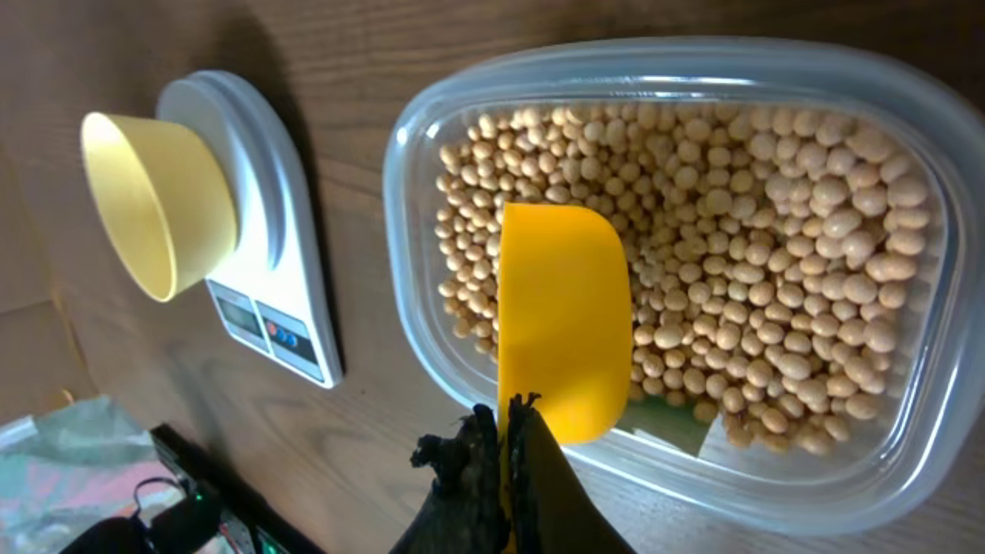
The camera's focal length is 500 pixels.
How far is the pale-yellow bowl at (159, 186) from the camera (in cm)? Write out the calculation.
True size ≈ 9.9 cm
Edge pixels: (126, 117), (199, 278)
Apparent size = √((199 − 126)² + (278 − 117)²) = 177 px
Depth = focal length × true size / apparent size = 500 × 9.9 / 177 = 28.0 cm
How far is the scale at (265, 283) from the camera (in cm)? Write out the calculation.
True size ≈ 22.0 cm
Edge pixels: (209, 72), (298, 374)
Apparent size = √((298 − 209)² + (374 − 72)²) = 315 px
Depth = focal length × true size / apparent size = 500 × 22.0 / 315 = 34.9 cm
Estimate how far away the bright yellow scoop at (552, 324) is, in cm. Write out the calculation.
True size ≈ 3.2 cm
Edge pixels: (499, 324), (630, 324)
Apparent size = 630 − 499 = 131 px
Depth = focal length × true size / apparent size = 500 × 3.2 / 131 = 12.2 cm
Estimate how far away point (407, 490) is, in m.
0.38
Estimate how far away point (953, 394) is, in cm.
9.9
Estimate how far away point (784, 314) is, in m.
0.14
